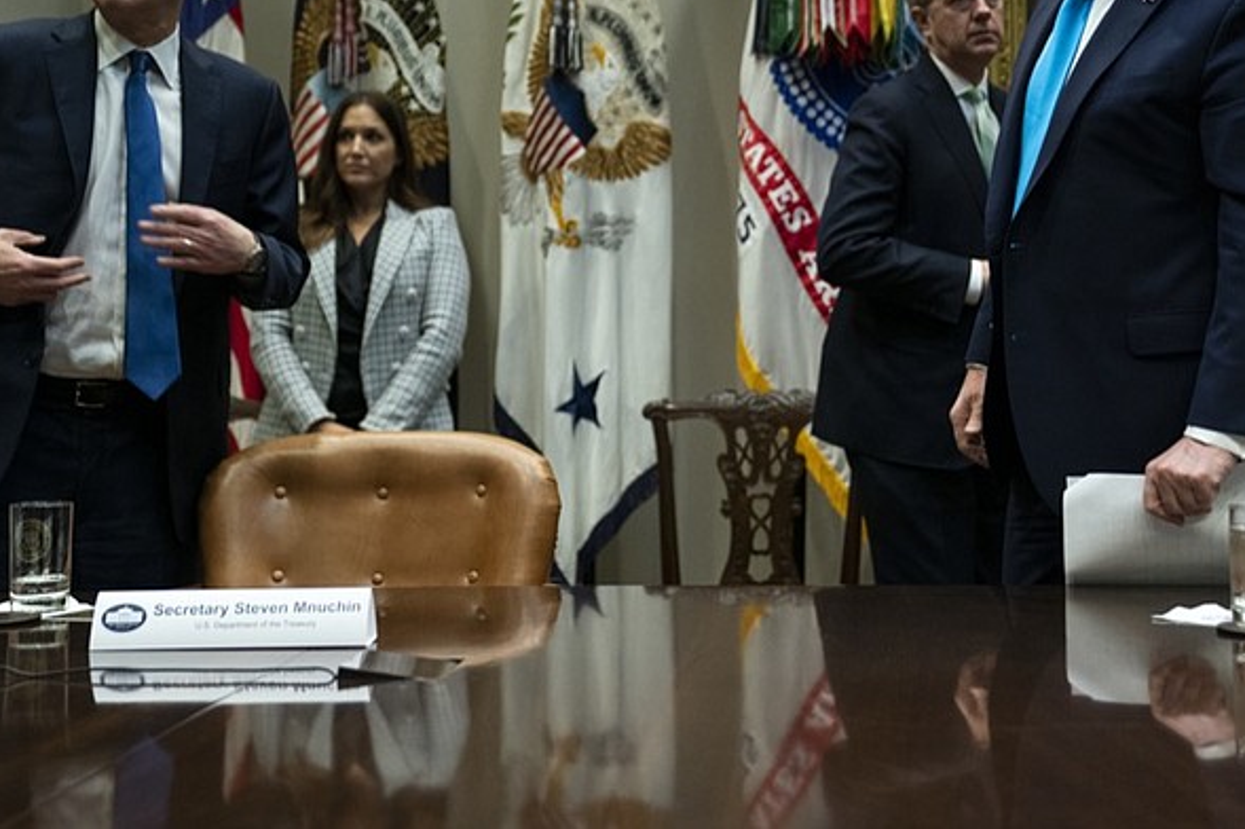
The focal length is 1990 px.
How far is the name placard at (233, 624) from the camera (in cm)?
158.5
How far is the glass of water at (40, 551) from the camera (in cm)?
194.6
